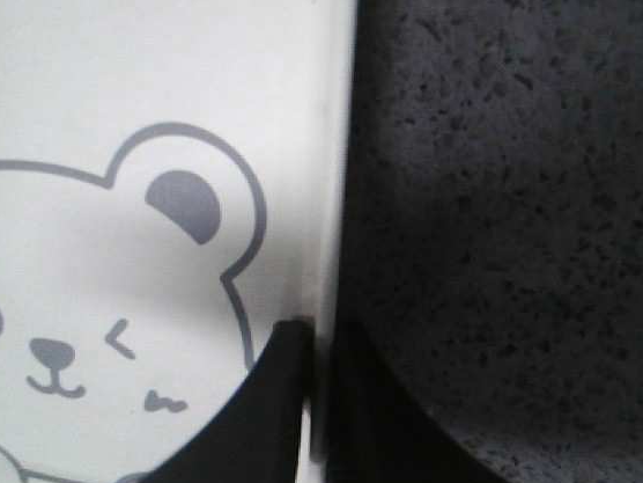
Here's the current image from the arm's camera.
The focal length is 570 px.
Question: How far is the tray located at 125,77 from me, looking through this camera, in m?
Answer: 0.113

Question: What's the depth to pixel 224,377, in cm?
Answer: 13.1

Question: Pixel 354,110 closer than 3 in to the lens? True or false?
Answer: False.

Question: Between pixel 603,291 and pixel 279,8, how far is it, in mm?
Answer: 79

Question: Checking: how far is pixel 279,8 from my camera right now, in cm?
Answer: 10.3

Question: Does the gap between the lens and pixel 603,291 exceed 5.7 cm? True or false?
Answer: True.

